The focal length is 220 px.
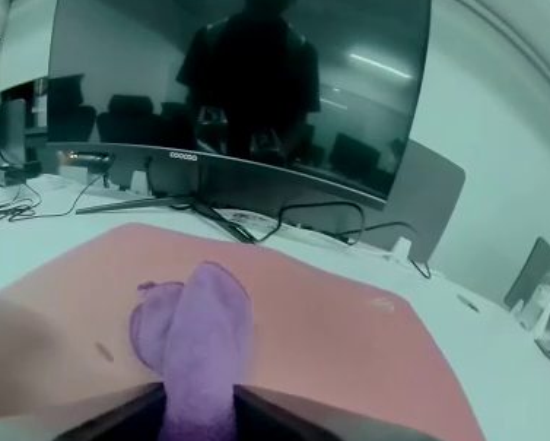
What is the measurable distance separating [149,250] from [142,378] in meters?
0.17

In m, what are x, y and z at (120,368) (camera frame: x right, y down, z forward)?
(-0.085, 0.083, 0.085)

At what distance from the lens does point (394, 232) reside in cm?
49.9

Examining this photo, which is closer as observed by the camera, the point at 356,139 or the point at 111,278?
the point at 111,278

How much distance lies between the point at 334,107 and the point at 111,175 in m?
0.48

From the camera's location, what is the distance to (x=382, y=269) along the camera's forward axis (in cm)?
42.4

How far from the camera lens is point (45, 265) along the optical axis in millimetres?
137

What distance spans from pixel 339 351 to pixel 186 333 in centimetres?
13.8

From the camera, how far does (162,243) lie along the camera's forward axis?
0.831 ft

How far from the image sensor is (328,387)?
0.13m

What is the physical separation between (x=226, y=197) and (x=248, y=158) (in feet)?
0.56

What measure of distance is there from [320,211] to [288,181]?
0.17 metres

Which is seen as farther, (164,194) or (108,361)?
(164,194)

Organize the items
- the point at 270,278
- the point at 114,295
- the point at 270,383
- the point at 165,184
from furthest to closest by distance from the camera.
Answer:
the point at 165,184 → the point at 270,278 → the point at 114,295 → the point at 270,383

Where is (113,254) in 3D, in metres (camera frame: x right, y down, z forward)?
(-0.174, 0.031, 0.195)

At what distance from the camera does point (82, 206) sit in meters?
0.31

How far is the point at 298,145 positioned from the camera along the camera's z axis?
0.32m

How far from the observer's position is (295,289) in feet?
0.78

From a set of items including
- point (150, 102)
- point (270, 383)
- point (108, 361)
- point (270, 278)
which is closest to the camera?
point (108, 361)

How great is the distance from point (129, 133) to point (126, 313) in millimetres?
303

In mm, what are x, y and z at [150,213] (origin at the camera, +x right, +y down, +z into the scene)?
(-214, -19, 349)

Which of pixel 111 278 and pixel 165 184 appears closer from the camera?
pixel 111 278

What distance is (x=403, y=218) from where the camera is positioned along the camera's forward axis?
0.49 meters
